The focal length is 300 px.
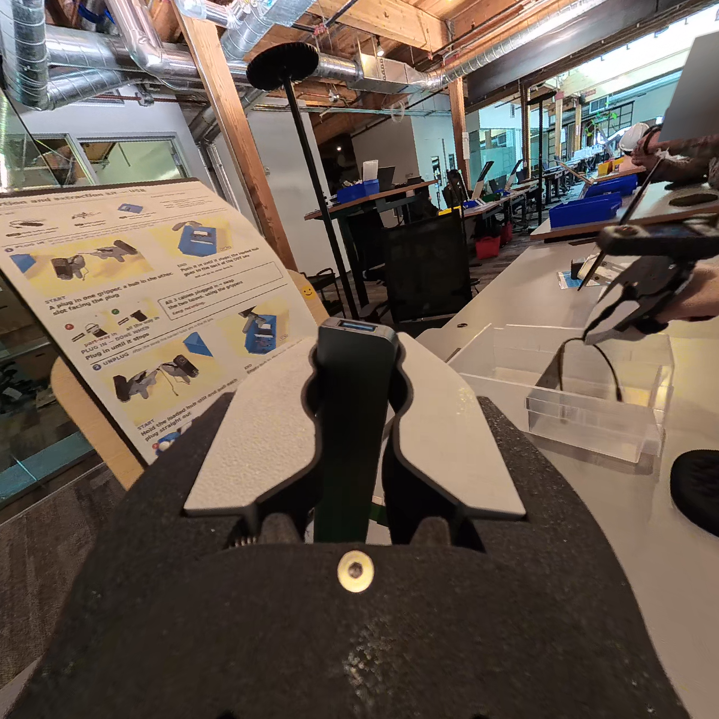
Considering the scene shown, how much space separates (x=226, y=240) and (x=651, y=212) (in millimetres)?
2018

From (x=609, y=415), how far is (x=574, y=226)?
170.2 centimetres

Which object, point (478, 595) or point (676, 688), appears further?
point (676, 688)

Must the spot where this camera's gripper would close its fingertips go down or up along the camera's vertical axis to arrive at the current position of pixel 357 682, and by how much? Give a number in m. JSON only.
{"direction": "down", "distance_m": 0.050}

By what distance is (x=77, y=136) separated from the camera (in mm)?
2772

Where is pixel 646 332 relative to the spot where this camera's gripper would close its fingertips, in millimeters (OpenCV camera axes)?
(396, -29, 271)

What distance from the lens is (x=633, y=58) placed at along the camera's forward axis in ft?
15.093

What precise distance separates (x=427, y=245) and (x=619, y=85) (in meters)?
6.179

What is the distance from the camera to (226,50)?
9.014 ft

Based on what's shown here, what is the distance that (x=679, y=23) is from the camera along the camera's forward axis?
163.08 inches

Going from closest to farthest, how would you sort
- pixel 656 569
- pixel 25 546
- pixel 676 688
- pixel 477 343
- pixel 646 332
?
pixel 676 688 < pixel 656 569 < pixel 646 332 < pixel 477 343 < pixel 25 546

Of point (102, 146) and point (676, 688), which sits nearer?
point (676, 688)

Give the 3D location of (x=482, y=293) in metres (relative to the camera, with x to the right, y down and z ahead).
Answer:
(0.515, -0.276, 1.259)

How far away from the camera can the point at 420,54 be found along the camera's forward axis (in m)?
4.943

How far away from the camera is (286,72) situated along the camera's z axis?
1.649 meters

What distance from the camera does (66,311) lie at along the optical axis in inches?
12.12

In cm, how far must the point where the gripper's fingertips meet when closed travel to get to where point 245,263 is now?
36.0

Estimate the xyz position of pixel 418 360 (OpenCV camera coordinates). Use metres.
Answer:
(0.021, 0.000, 0.109)

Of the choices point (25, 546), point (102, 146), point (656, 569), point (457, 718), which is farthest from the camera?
point (102, 146)

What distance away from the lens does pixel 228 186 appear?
4233mm

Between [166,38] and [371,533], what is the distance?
4223 mm

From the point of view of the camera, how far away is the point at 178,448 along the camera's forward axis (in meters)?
0.074

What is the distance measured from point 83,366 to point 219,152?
5.062 meters

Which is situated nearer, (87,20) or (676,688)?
(676,688)

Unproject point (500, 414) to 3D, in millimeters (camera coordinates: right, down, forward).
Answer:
(40, 16, 86)

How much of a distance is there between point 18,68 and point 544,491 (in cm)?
351.3

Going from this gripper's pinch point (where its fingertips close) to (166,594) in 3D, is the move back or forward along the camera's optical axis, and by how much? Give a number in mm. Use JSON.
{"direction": "back", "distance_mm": 98}
